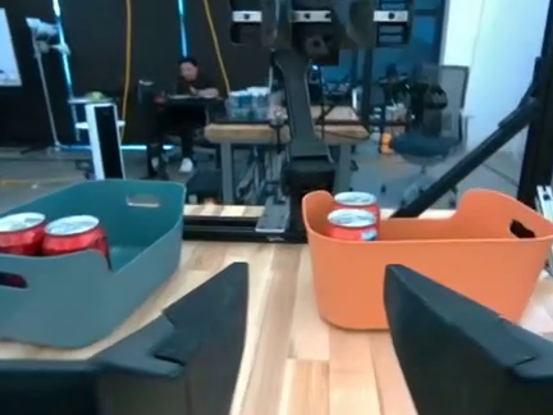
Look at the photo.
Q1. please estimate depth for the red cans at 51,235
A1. Approximately 45.9cm.

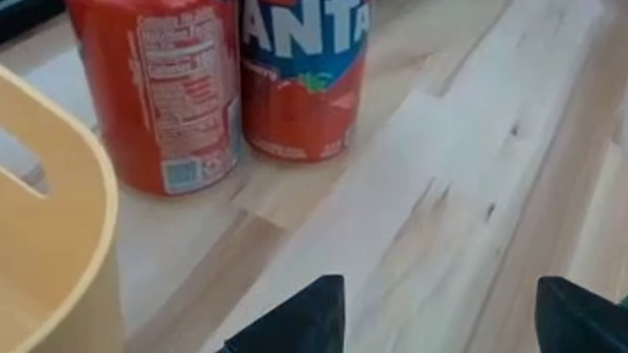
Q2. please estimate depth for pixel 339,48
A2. Approximately 26.7cm.

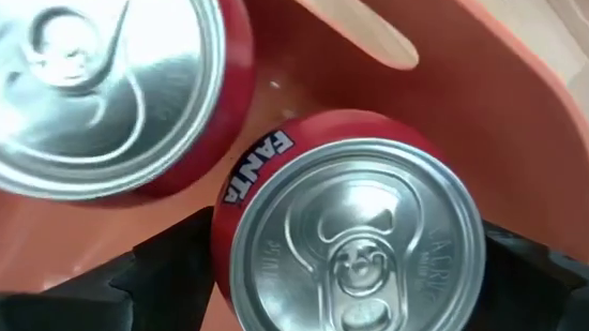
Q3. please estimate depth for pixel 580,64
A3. Approximately 20.7cm.

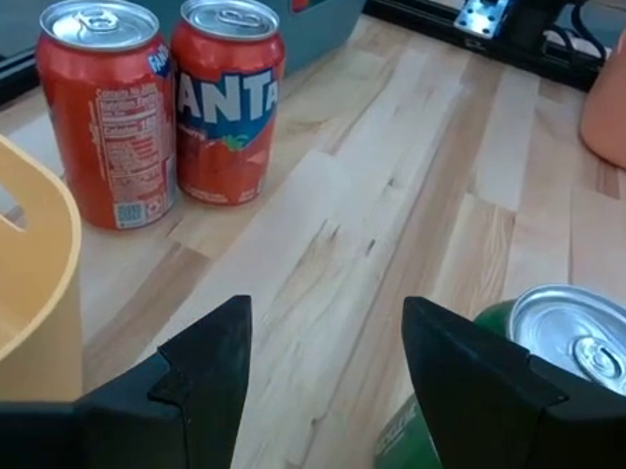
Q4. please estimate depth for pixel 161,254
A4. Approximately 27.9cm.

